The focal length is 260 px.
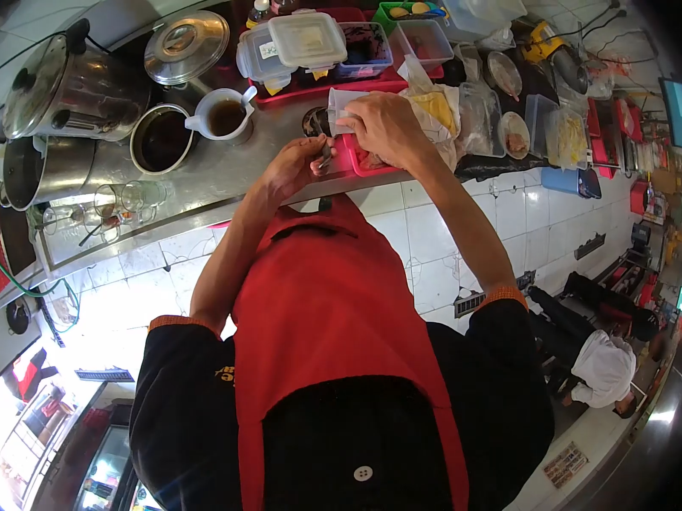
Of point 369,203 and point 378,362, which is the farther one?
point 369,203

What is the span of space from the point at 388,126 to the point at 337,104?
0.400ft

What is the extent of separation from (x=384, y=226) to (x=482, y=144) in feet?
3.416

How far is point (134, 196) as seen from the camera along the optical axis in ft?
1.832

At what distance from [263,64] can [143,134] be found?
0.402 meters

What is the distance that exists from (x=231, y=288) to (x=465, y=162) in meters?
0.735

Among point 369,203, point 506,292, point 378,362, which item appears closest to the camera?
point 378,362

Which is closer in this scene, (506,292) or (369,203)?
(506,292)

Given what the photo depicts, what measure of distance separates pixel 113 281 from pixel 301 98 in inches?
71.74

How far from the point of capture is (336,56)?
43.3 cm

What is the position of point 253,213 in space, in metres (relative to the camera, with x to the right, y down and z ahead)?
(-0.137, -0.067, 0.396)

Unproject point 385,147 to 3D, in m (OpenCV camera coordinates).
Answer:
(0.062, -0.148, 0.338)

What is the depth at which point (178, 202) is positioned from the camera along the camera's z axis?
656 millimetres

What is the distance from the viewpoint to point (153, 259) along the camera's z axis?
141.0 cm

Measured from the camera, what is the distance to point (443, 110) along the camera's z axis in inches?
20.56

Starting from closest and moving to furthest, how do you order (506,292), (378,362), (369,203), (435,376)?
(378,362) < (435,376) < (506,292) < (369,203)

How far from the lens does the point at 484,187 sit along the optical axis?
5.615ft

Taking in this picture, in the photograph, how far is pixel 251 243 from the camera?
412 millimetres

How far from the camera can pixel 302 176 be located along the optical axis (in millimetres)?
420

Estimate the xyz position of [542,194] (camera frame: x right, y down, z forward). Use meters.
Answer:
(1.912, -0.573, 1.890)

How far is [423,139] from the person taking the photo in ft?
1.081

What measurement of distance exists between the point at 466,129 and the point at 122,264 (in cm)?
203.2
